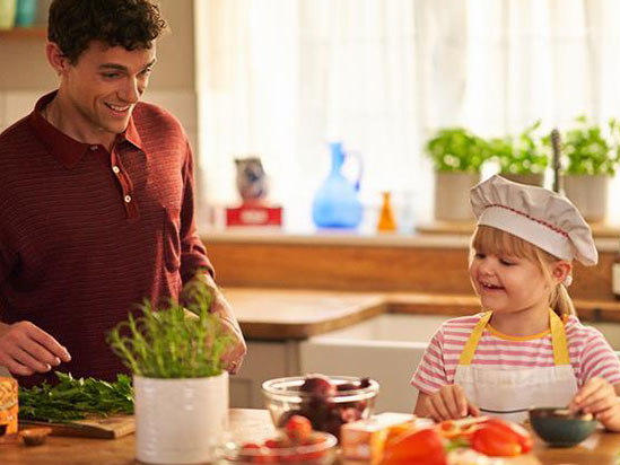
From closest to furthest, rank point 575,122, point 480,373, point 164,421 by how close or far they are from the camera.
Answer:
point 164,421, point 480,373, point 575,122

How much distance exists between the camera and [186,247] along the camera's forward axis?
301cm

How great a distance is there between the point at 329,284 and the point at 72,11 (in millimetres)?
1810

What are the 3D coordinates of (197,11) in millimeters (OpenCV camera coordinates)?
(-369, -722, 4449)

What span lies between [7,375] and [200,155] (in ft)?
3.56

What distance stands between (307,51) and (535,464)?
8.95 feet

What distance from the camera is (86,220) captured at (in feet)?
8.96

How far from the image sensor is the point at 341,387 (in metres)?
2.06

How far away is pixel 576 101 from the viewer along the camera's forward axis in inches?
165

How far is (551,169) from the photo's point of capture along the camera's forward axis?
4.22 m

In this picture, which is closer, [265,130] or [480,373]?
[480,373]

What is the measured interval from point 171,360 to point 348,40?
8.62 feet

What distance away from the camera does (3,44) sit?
4.64 meters

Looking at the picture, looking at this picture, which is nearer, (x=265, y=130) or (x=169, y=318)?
(x=169, y=318)

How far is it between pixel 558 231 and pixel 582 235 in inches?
1.8

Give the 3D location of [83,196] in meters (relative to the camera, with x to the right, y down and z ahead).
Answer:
(-0.46, -0.07, 2.73)

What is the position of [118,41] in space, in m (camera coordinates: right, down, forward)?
(-0.37, -0.37, 2.61)

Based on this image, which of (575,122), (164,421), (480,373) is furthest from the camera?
(575,122)

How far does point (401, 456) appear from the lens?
1.80 meters

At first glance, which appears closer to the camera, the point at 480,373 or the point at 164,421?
the point at 164,421

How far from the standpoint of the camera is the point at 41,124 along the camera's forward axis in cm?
274

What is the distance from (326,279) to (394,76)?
27.5 inches

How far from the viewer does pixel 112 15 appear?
2.60 meters
